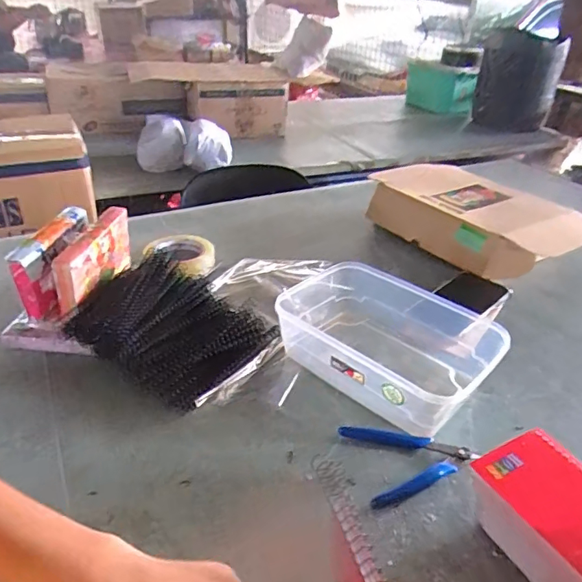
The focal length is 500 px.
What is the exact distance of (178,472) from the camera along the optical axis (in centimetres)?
45.6

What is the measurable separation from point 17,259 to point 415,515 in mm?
490

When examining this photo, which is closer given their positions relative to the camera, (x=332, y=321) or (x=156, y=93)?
(x=332, y=321)

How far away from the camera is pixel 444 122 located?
2275 mm

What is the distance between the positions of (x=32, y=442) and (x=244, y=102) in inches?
61.39

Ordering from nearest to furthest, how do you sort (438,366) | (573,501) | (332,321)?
1. (573,501)
2. (438,366)
3. (332,321)

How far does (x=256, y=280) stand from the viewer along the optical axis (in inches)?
29.04

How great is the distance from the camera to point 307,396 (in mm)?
550

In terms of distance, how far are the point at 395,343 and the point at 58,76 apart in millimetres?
2048

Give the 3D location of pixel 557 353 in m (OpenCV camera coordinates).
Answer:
(0.338, 0.079, 0.631)

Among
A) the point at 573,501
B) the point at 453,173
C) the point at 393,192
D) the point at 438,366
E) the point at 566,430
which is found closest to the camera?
the point at 573,501

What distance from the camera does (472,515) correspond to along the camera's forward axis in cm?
43.6

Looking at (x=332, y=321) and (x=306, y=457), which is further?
(x=332, y=321)

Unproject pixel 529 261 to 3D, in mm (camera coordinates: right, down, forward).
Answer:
(364, -45, 762)

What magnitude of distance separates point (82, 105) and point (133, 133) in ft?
0.64

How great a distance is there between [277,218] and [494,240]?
0.43m

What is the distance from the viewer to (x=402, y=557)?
39.6 centimetres

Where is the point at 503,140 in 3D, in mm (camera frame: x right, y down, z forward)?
(947, -667, 2218)

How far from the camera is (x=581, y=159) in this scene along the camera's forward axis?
7.892ft

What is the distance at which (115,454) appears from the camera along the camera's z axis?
47.9cm

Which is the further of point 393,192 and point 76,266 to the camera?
point 393,192

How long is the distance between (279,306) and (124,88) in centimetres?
176.8

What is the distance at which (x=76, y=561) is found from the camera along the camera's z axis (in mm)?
252
